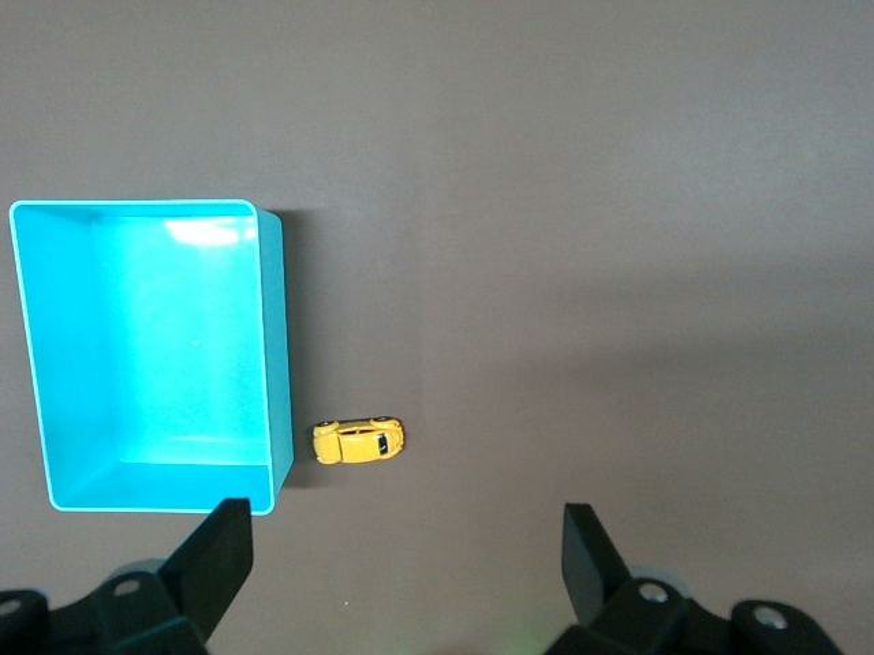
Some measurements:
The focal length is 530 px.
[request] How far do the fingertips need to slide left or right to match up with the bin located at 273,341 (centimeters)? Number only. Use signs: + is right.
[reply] -16.5
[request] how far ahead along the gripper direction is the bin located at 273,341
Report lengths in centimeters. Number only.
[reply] 39.0
